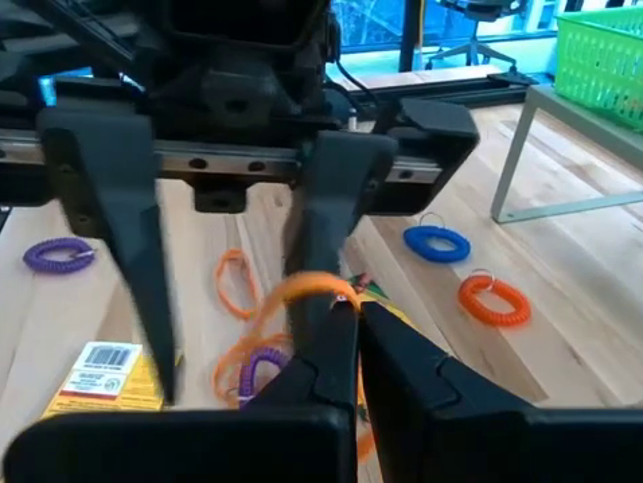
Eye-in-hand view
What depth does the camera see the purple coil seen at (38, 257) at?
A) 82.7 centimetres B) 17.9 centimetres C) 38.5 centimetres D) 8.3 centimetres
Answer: C
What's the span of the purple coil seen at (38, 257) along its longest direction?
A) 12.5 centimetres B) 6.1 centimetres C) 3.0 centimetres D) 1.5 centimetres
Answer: B
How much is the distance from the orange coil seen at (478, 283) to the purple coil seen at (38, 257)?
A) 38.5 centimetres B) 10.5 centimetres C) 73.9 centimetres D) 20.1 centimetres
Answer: A
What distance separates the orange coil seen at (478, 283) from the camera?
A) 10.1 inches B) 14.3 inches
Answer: B
